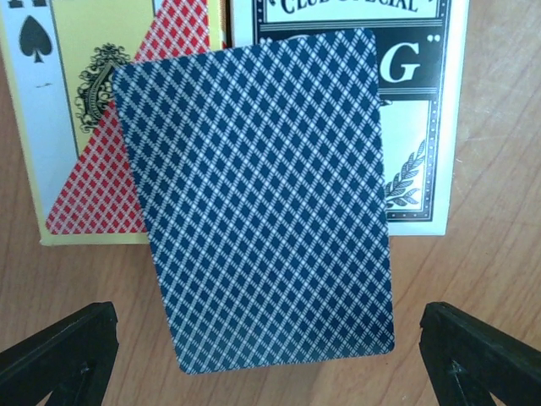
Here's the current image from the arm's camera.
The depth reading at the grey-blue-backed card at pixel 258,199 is 8.3 cm.
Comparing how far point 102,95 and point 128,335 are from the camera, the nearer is point 102,95.
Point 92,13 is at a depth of 9.1 cm.
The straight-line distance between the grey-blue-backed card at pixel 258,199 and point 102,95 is 5.7 cm.
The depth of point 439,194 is 9.8 cm.
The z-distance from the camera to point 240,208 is 8.4 cm.
